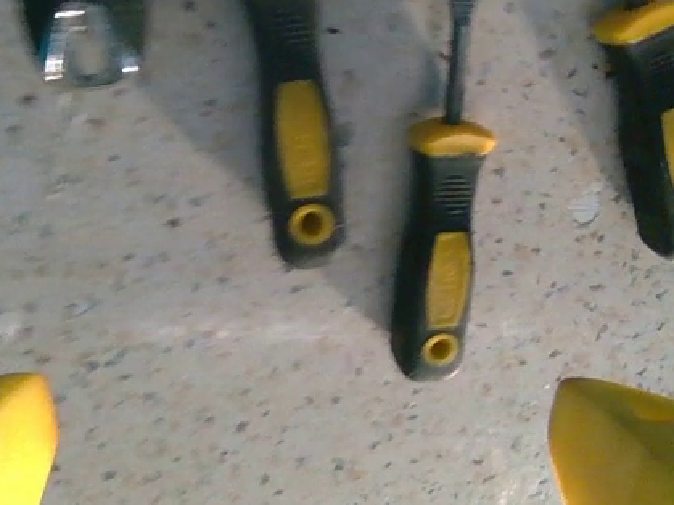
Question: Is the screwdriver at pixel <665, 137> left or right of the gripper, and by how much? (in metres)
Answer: Right: 0.077 metres

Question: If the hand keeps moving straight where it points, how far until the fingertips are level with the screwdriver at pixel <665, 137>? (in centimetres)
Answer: 5.5 centimetres

